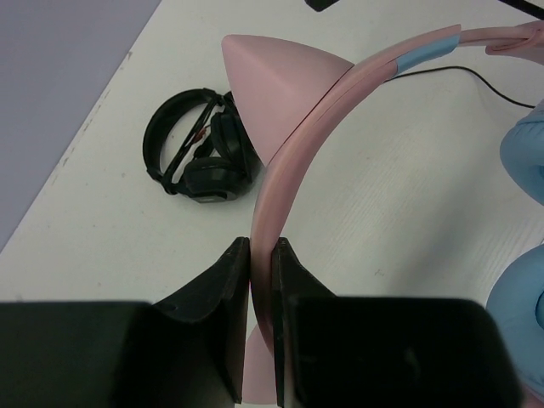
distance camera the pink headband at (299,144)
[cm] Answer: The camera is 11.4 centimetres from the pink headband at (299,144).
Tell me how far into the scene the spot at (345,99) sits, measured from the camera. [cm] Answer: It's about 11.1 centimetres away.
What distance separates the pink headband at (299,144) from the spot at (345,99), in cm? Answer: Best guess: 2.1 centimetres.
